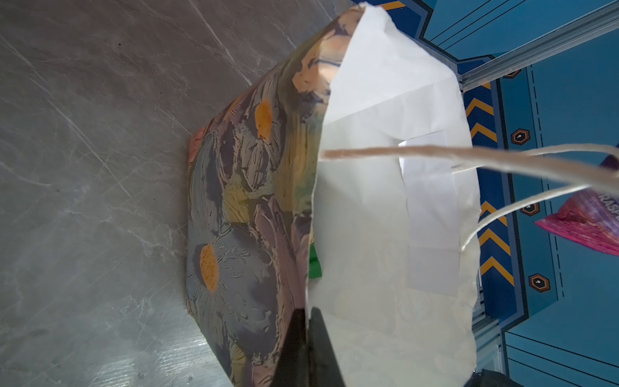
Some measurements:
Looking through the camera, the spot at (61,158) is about 9.7 inches away.
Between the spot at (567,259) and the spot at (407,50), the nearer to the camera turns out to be the spot at (407,50).
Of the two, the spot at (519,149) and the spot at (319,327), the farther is the spot at (519,149).
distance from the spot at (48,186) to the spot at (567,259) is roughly 41.3 inches
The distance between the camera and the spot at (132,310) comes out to 10.6 inches.
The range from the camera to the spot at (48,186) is 9.5 inches.
